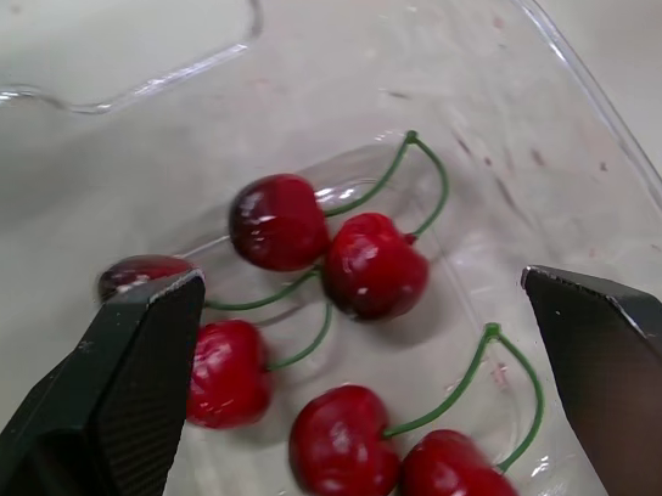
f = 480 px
Q: From the camera's point of view, which is nearer: the surface at x=240, y=209 or the surface at x=317, y=488?
A: surface at x=317, y=488
Q: What's the straight distance from the surface at x=142, y=212 over to the surface at x=317, y=488? In cm, please. A rough figure will do.
A: 11
Q: The surface at x=142, y=212: more than 10 centimetres from the lens or not?
A: Yes.
Q: Of the surface at x=411, y=373 and the surface at x=77, y=355, which has the smaller depth?
A: surface at x=77, y=355
